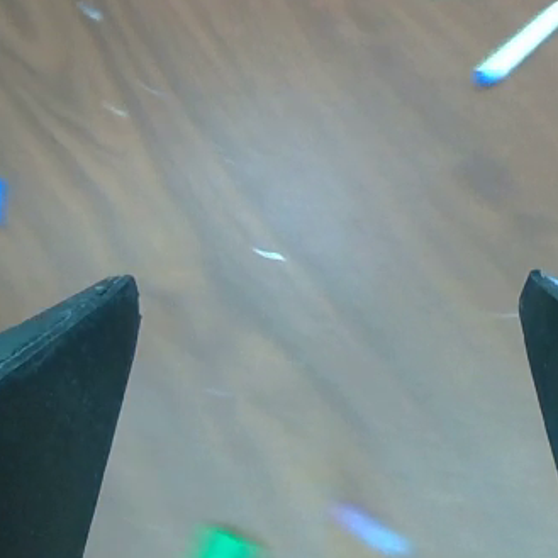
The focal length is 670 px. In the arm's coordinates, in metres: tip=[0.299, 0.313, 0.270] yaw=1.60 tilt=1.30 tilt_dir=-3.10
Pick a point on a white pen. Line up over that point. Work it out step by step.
White pen: pixel (545, 24)
Spot straight below the gripper: (346, 421)
Offset right in the image ≈ 0.142 m
Offset up in the image ≈ 0.268 m
Image right, in the arm's axes = (cos(yaw), sin(yaw)) = (cos(1.60), sin(1.60)) = (-0.029, 1.000)
Image up, in the arm's axes = (-sin(yaw), cos(yaw)) = (-1.000, -0.029)
Move = offset right × image right + offset up × image up = 0.142 × (-0.029, 1.000) + 0.268 × (-1.000, -0.029) = (-0.272, 0.134) m
Target = tip + move = (0.299, 0.313) + (-0.272, 0.134) = (0.027, 0.447) m
Length of the move = √((-0.272)² + 0.134²) = 0.303 m
Lined up before moving (within 0.02 m)? 0.303 ≥ 0.02, so no
